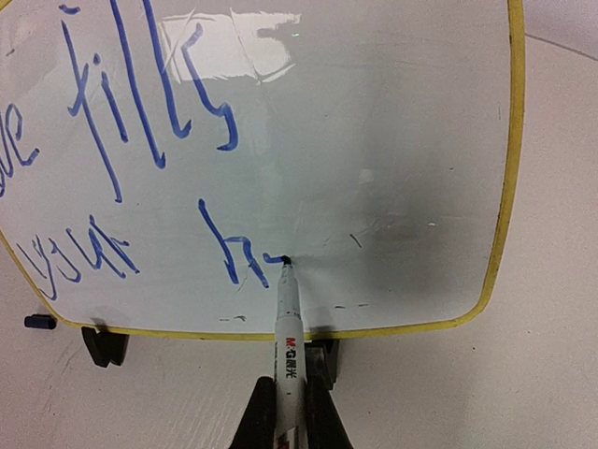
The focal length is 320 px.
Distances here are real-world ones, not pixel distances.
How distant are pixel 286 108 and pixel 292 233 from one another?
0.052 m

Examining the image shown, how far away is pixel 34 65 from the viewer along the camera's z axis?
0.327ft

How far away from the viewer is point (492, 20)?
78 millimetres

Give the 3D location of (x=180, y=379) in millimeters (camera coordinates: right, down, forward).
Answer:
(-74, 102, 191)

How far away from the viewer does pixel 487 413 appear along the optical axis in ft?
0.469

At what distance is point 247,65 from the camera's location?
0.099 metres

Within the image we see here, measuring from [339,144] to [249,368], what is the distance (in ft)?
0.482

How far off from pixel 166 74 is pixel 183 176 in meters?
0.042

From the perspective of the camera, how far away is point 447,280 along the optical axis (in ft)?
0.458

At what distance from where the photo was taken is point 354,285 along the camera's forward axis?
5.80 inches

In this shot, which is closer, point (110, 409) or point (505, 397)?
point (505, 397)

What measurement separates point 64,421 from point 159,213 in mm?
216

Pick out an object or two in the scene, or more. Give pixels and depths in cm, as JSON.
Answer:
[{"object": "board", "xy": [411, 140], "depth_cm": 10.7}, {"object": "marker", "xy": [286, 327], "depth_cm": 10.7}]

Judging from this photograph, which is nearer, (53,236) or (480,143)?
(480,143)

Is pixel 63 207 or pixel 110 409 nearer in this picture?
pixel 63 207

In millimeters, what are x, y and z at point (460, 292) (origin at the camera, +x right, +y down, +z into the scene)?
(84, 33, 143)

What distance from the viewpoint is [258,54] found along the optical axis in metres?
0.096

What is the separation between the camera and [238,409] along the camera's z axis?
0.175 metres
